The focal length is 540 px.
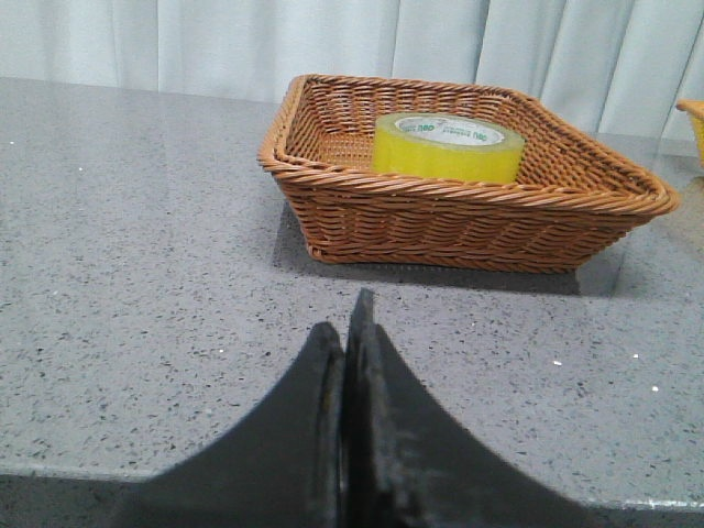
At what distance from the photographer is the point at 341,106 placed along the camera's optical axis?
0.581 meters

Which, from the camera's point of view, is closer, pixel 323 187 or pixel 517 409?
pixel 517 409

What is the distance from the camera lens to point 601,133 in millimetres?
778

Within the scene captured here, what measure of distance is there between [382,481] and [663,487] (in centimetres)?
18.5

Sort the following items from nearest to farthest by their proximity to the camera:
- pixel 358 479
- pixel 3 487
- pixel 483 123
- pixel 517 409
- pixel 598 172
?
pixel 358 479 < pixel 3 487 < pixel 517 409 < pixel 598 172 < pixel 483 123

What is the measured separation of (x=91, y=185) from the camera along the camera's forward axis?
420mm

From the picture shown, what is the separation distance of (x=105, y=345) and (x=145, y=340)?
0.017m

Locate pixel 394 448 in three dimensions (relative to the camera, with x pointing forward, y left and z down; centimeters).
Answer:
(6.9, -0.5, 2.7)

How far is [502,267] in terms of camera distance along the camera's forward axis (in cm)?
33.9

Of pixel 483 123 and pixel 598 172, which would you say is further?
pixel 483 123

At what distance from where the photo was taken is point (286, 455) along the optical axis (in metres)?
0.067

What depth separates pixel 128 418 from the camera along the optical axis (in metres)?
0.208

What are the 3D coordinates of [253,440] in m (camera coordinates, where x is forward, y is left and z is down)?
(0.072, 0.013, 0.027)

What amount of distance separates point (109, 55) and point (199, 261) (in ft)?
1.759

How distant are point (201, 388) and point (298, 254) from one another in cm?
13.1

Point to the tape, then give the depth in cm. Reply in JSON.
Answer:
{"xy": [447, 147], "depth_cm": 36.1}

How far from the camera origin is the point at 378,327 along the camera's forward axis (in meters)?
0.110

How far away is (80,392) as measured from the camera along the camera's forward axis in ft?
0.715
